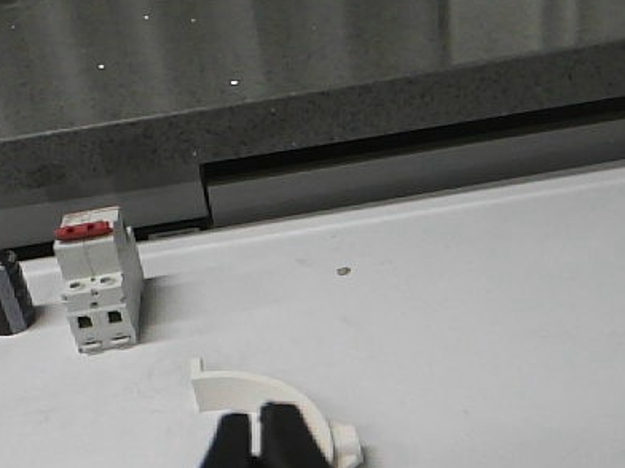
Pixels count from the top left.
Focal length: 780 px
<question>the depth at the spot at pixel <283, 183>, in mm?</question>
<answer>574 mm</answer>
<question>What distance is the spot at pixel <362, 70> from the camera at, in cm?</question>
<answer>56.0 cm</answer>
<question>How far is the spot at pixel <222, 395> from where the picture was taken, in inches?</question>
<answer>15.5 in</answer>
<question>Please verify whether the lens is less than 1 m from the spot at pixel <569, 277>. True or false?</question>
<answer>true</answer>
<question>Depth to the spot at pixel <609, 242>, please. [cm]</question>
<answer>50.0 cm</answer>
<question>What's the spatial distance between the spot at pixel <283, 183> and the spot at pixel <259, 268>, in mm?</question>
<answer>82 mm</answer>
